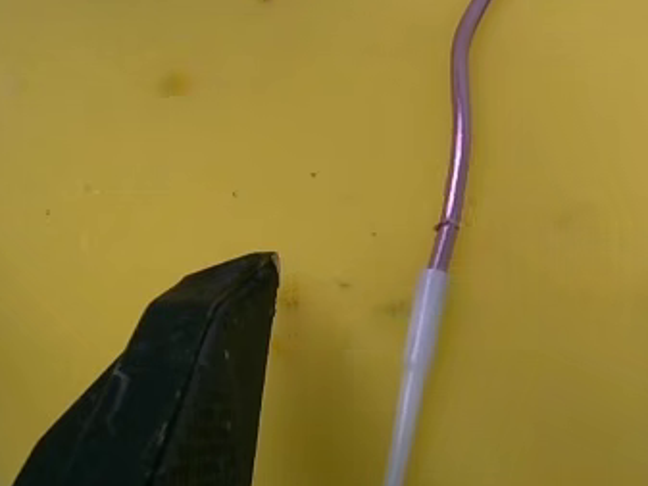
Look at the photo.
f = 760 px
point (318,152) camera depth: 130 mm
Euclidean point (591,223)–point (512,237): 14 mm
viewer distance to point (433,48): 136 mm
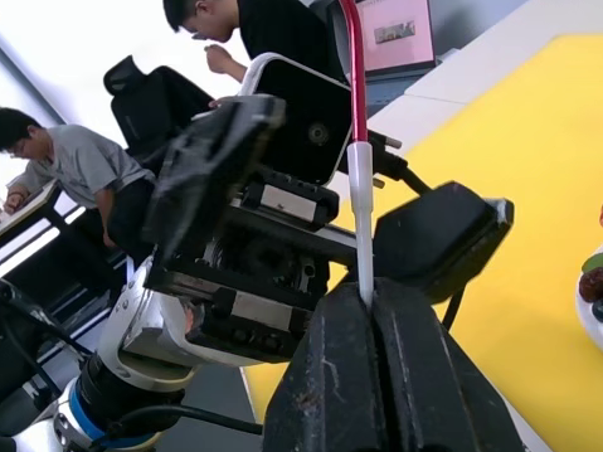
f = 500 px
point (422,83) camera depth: 756 mm
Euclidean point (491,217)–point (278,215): 69 mm
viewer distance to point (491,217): 128 mm
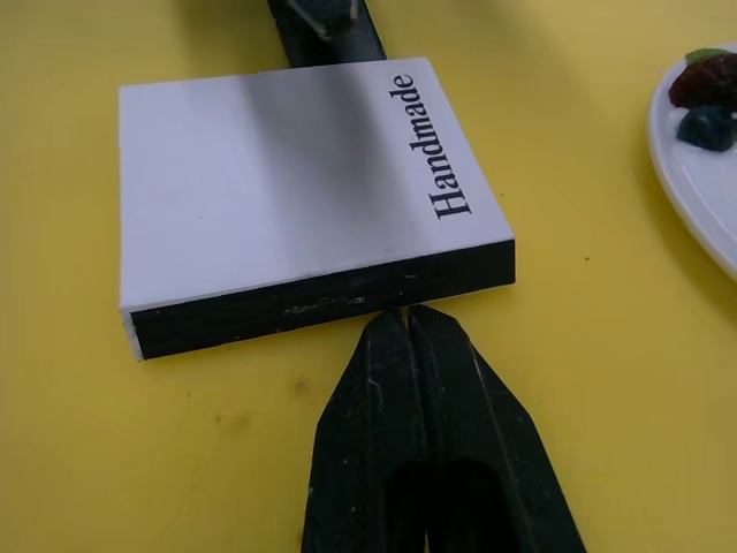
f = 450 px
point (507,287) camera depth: 112 mm
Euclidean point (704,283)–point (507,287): 54 mm
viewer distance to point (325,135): 111 mm
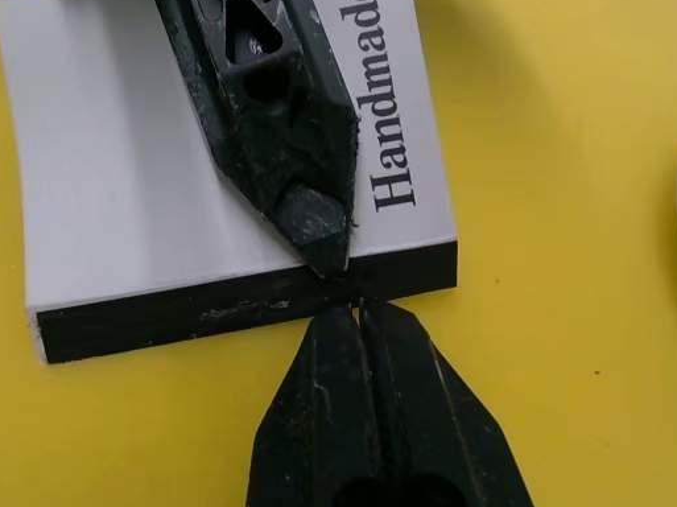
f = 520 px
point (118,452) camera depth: 89 mm
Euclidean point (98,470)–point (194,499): 18 mm
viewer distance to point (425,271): 110 mm
